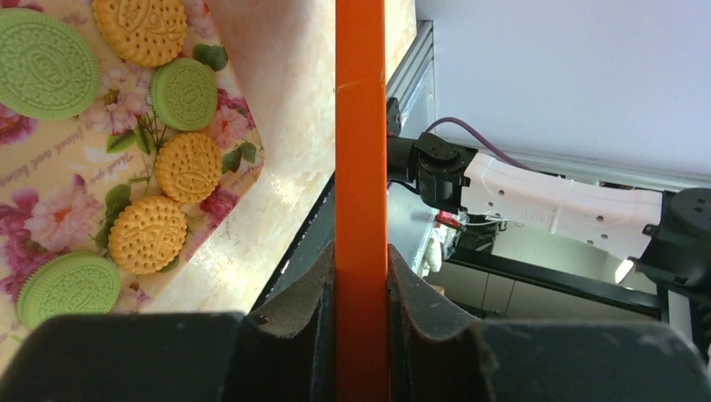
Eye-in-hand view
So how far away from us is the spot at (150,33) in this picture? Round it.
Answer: 7 inches
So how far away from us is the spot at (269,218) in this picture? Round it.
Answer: 14 inches
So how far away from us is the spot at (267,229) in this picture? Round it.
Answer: 14 inches
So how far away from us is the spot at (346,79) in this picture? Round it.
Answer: 5 inches
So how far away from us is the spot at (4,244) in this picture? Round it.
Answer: 6 inches
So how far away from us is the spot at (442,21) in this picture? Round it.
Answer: 26 inches
